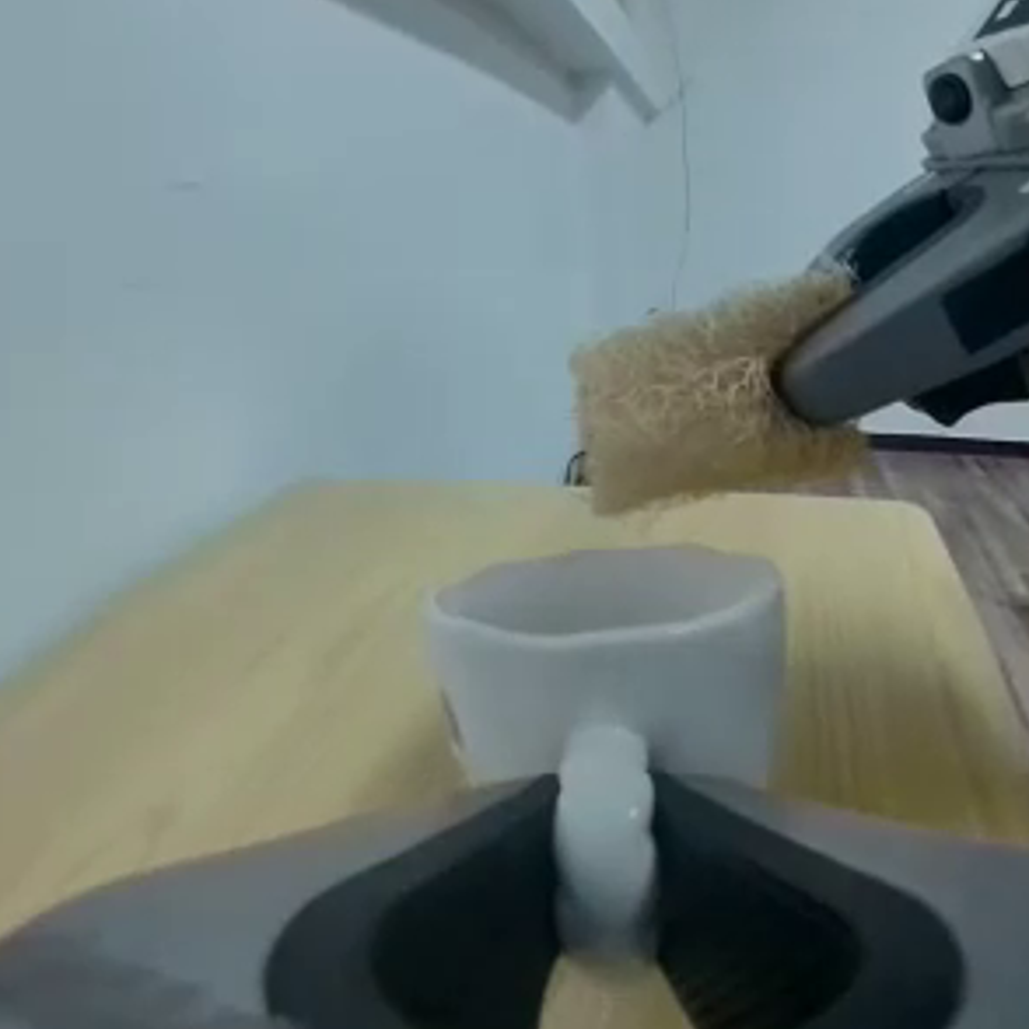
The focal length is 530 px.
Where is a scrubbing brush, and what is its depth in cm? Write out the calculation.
Location: (684, 414)
Opposite edges: (708, 306), (735, 486)
Span in the image = √((735 − 708)² + (486 − 306)²) = 182 px
Actual span ≈ 5.0 cm
Depth = focal length × actual span ÷ span in the image = 530 × 5.0 ÷ 182 = 14.6 cm
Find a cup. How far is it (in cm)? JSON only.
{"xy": [589, 670], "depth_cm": 11.5}
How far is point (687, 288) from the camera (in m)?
2.145
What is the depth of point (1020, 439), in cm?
199.2
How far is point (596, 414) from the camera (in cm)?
13.5
